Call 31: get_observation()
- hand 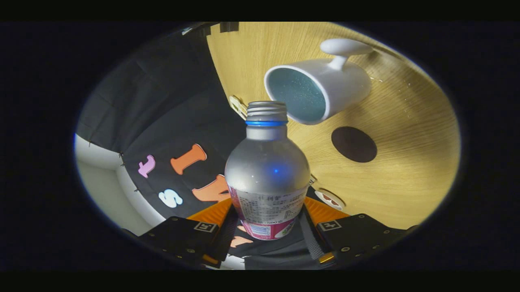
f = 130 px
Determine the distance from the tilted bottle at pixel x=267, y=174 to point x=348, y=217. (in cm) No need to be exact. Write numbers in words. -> Seven centimetres.
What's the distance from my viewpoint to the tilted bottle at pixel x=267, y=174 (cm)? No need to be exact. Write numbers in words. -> Eight centimetres.
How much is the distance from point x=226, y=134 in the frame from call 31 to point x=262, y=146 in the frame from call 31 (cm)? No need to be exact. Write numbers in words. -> Sixty-two centimetres.
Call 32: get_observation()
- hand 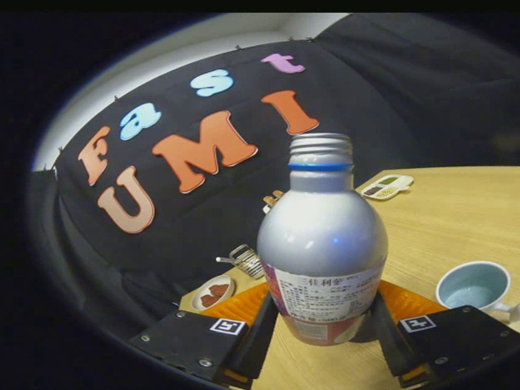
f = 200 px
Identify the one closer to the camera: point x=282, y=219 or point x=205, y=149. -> Point x=282, y=219.
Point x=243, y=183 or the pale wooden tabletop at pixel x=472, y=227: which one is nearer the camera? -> The pale wooden tabletop at pixel x=472, y=227.
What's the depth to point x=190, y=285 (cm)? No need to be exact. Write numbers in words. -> Seventy-one centimetres.
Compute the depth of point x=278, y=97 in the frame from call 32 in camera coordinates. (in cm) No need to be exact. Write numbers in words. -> Sixty-three centimetres.
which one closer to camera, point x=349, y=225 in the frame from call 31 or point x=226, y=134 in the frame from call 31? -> Point x=349, y=225 in the frame from call 31.
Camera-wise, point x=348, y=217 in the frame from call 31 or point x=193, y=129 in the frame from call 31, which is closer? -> Point x=348, y=217 in the frame from call 31.
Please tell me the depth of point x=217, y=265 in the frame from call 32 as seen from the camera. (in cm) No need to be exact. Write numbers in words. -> Seventy-one centimetres.
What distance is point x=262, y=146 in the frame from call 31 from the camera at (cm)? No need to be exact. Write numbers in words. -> Eight centimetres.
